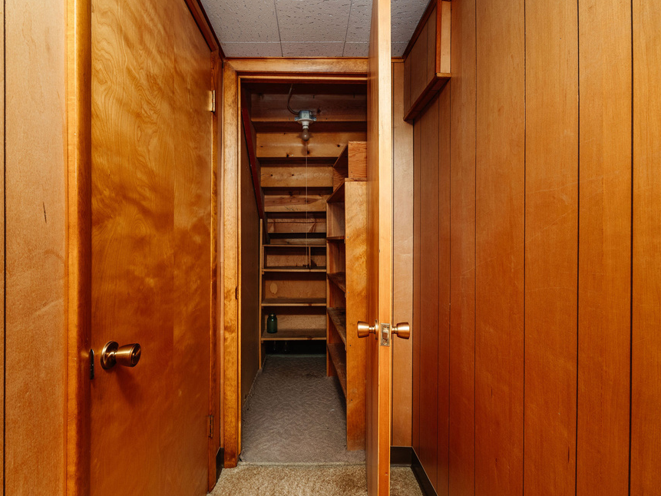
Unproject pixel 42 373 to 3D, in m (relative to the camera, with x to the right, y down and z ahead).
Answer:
(-0.57, 0.25, 0.63)

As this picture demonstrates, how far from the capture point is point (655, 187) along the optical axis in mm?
566

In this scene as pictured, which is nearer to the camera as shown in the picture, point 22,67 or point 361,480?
point 22,67

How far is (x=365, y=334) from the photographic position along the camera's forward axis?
1097 mm

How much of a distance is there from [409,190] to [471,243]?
735mm

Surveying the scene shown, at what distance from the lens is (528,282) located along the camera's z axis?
895mm

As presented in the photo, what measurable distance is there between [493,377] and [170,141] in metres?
1.36

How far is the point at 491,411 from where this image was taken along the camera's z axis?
107cm

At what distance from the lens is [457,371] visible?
4.36ft

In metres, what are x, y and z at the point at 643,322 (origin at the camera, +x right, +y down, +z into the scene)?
(0.54, 0.13, 0.58)

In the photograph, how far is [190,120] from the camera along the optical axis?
1.39m

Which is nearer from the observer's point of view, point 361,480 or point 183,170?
point 183,170

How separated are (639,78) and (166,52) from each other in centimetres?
130

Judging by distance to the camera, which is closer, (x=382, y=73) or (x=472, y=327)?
(x=382, y=73)

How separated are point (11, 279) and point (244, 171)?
2119mm

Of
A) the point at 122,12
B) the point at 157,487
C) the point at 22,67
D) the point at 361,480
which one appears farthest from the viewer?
the point at 361,480

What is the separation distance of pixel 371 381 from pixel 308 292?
8.10 feet

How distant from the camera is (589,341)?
27.2 inches

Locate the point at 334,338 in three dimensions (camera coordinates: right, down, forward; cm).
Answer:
(3, 87, 316)

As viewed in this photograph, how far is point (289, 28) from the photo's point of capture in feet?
5.27

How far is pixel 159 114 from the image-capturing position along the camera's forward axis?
1.10m

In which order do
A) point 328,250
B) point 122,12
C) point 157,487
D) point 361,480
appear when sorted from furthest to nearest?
point 328,250 → point 361,480 → point 157,487 → point 122,12

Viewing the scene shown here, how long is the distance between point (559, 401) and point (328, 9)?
1650 mm
